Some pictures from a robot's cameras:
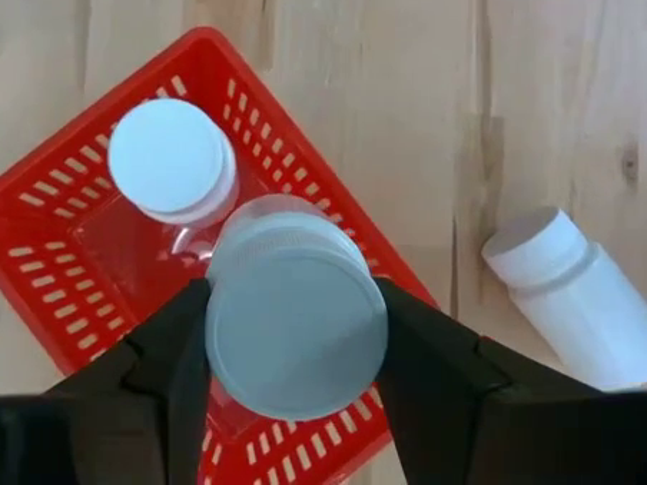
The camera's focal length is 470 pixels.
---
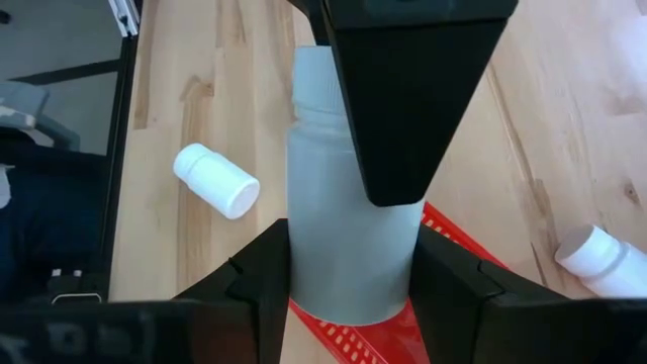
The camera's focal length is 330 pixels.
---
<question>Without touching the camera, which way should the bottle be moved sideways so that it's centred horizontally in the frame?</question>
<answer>left</answer>
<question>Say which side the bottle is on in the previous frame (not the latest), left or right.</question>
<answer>right</answer>
